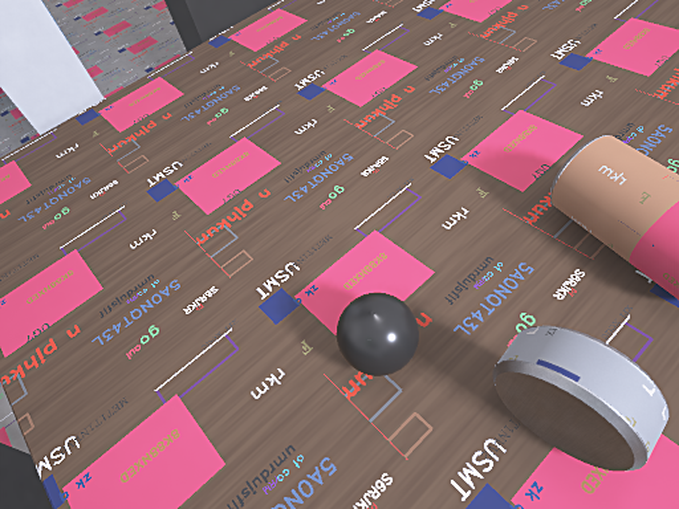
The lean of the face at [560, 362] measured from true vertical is 72°.
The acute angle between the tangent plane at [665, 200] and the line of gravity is 71°.
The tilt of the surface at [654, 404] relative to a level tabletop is 48°.
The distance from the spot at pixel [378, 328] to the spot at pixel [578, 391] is 0.117 m.
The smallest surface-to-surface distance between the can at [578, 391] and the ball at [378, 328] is 0.051 m.
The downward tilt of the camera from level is 52°.
